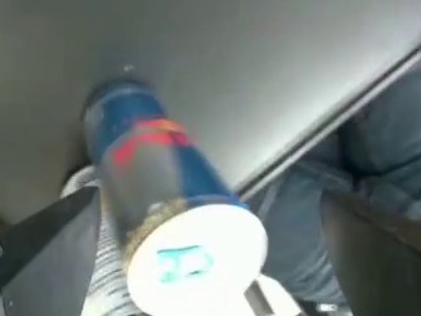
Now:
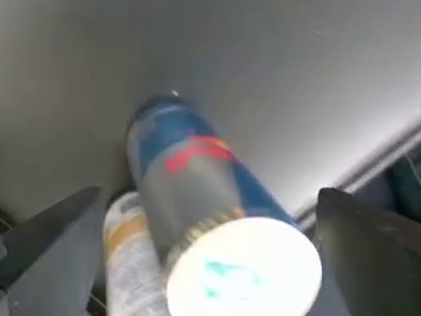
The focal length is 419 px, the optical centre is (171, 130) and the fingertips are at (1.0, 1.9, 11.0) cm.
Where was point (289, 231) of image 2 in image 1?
[239, 212]
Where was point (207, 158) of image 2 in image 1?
[162, 144]
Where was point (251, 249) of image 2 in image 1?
[206, 232]
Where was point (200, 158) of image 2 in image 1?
[155, 144]
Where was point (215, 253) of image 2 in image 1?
[172, 237]
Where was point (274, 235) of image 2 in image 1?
[226, 217]
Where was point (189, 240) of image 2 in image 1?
[148, 228]
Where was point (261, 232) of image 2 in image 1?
[214, 217]
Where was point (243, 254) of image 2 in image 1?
[199, 237]
